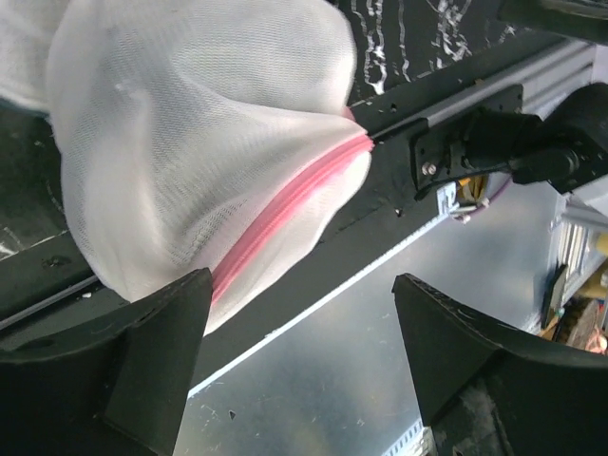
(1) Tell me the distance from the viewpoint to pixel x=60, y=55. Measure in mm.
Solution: 165 millimetres
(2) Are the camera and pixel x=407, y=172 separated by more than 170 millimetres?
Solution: yes
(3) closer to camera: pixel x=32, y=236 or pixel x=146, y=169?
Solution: pixel x=146, y=169
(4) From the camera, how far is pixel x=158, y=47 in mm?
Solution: 141 millimetres
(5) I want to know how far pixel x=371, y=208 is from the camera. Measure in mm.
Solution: 363 millimetres
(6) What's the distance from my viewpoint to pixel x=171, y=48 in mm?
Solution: 141 millimetres
